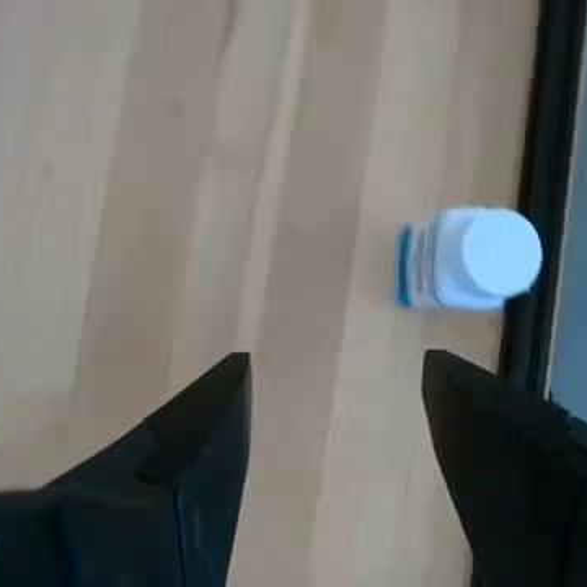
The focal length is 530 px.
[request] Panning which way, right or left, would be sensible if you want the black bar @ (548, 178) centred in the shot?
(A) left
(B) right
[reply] (B) right
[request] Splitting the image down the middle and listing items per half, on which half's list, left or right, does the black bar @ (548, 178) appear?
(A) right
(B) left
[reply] (A) right
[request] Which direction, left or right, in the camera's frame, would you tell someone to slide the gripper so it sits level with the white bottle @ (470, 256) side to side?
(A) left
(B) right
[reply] (B) right
